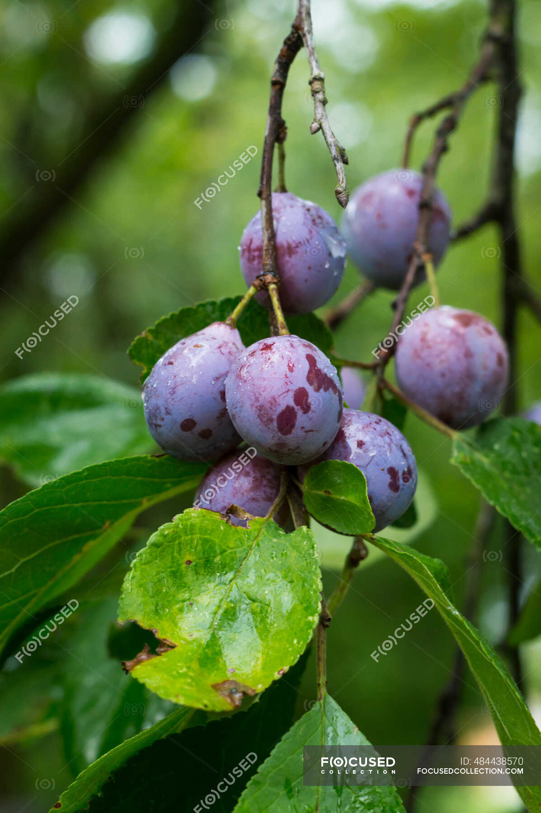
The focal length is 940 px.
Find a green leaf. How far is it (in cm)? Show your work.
Pixel: (219, 313)
Opposite edges: (134, 339), (321, 321)
Apparent size = sqrt((321 - 134)**2 + (339 - 321)**2) = 188 px
Actual size ~ 5.7 cm
Depth = focal length * actual size / apparent size = 940 * 5.7 / 188 = 28.5 cm
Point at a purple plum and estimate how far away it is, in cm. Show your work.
Pixel: (193, 395)
Opposite edges: (181, 459), (209, 325)
Apparent size = sqrt((209 - 181)**2 + (459 - 325)**2) = 137 px
Actual size ~ 3.6 cm
Depth = focal length * actual size / apparent size = 940 * 3.6 / 137 = 24.7 cm
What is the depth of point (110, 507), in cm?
27.5
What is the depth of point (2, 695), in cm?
37.8
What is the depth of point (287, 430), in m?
0.23
